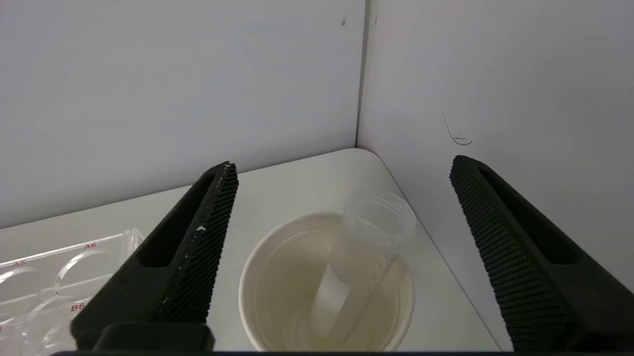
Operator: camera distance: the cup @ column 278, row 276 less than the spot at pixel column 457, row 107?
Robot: yes
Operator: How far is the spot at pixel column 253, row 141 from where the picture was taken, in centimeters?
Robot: 31.3
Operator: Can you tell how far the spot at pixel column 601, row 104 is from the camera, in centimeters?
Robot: 11.3
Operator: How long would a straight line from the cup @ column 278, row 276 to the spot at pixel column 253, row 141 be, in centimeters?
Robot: 18.3
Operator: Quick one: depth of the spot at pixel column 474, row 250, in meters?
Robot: 0.208
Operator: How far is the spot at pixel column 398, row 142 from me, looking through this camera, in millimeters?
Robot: 274
